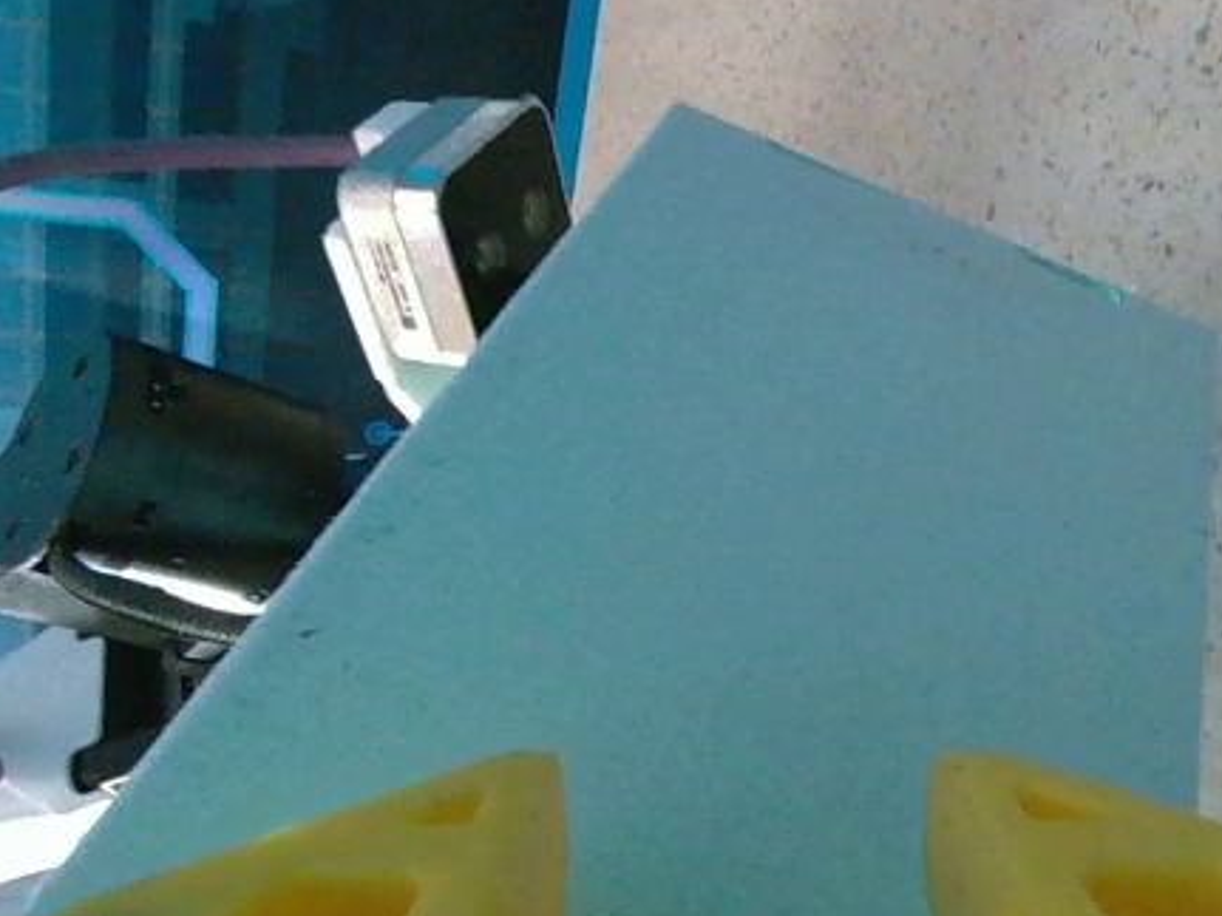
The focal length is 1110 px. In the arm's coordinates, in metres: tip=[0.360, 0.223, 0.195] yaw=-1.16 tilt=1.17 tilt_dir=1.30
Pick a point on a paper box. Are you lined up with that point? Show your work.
Paper box: pixel (809, 494)
Spot straight below the gripper: right of the picture
Error right in the picture: about -0.039 m
Error up in the picture: about 0.029 m
Picture right, in the arm's axes = (cos(yaw), sin(yaw)) = (cos(-1.16), sin(-1.16)) = (0.399, -0.917)
Picture up, in the arm's axes = (-sin(yaw), cos(yaw)) = (0.917, 0.399)
Move = error right * picture right + error up * picture up = -0.039 * (0.399, -0.917) + 0.029 * (0.917, 0.399) = (0.011, 0.047) m
Target = tip + move = (0.360, 0.223) + (0.011, 0.047) = (0.371, 0.270) m
Distance to move = sqrt(0.011^2 + 0.047^2) = 0.048 m
Lined up (within 0.02 m)? 0.048 >= 0.02, so no
